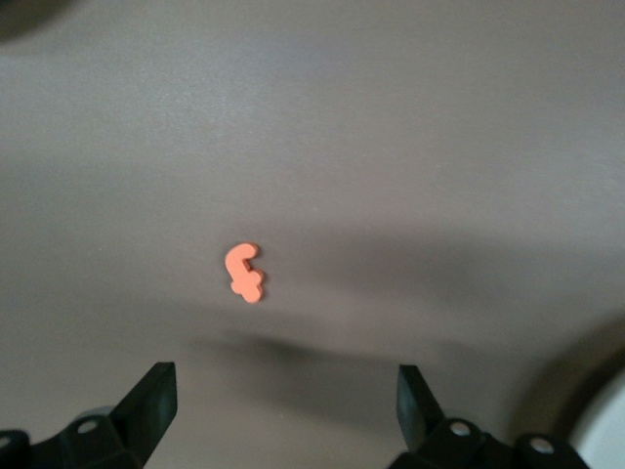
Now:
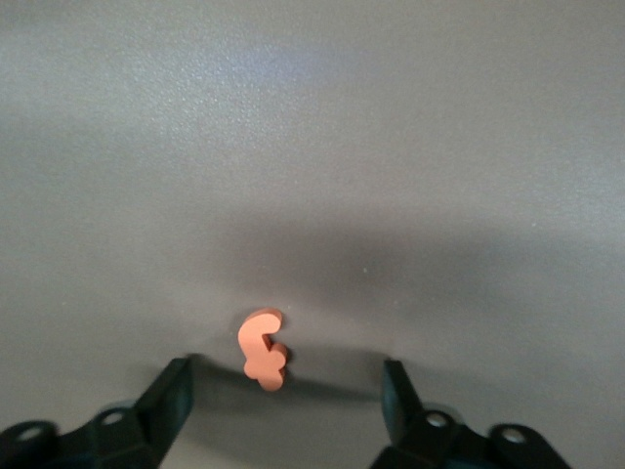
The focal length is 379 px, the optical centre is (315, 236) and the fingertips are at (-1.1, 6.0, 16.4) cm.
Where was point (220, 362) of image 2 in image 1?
[214, 285]
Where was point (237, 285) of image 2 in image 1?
[223, 227]
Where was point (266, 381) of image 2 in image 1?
[247, 295]
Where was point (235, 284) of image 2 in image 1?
[221, 226]
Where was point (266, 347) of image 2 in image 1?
[246, 269]
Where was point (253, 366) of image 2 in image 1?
[237, 284]
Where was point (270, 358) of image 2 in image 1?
[249, 277]
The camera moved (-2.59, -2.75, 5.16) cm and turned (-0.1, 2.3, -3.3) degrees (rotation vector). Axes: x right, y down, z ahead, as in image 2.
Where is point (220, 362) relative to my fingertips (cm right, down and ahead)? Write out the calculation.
Same point in image 1: (214, 285)
Lens distortion: small
Corrected for the turn = (214, 285) rotated by (0.1, -2.3, 3.3) degrees = (195, 278)
Shift in y = 278 - 362 = -84 px
Pixels from centre = 278 - 236 = 42 px
Depth = (focal length * move down - pixels from centre * move ahead) / shift = (379 * (-2.75) - 42 * 5.16) / (-84) = (-1042.25 - 216.72) / (-84) = -1258.97 / (-84) = 15.0 cm
Right of the camera = (x - centre x) * depth / focal length = (220 - 315) * 15.0 / 379 = -3.8 cm
Down from the camera = (y - centre y) * depth / focal length = (362 - 236) * 15.0 / 379 = 5.0 cm
From the fingertips = (right, down, depth) - fingertips = (-3.8, 5.0, 15.0) - (-1.1, 6.0, 16.4) = (-2.7, -1.0, -1.4) cm
Between the fingers? maybe
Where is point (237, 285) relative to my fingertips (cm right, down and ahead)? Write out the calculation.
Same point in image 1: (223, 227)
Lens distortion: small
Corrected for the turn = (223, 227) rotated by (0.1, -2.3, 3.3) degrees = (207, 220)
Shift in y = 220 - 285 = -65 px
Pixels from centre = 220 - 236 = -16 px
Depth = (focal length * move down - pixels from centre * move ahead) / shift = (379 * (-2.75) - (-16) * 5.16) / (-65) = (-1042.25 - (-82.56)) / (-65) = -959.69 / (-65) = 14.8 cm
Right of the camera = (x - centre x) * depth / focal length = (237 - 315) * 14.8 / 379 = -3.0 cm
Down from the camera = (y - centre y) * depth / focal length = (285 - 236) * 14.8 / 379 = 1.9 cm
From the fingertips = (right, down, depth) - fingertips = (-3.0, 1.9, 14.8) - (-1.1, 6.0, 16.4) = (-1.9, -4.1, -1.6) cm
Between the fingers? no
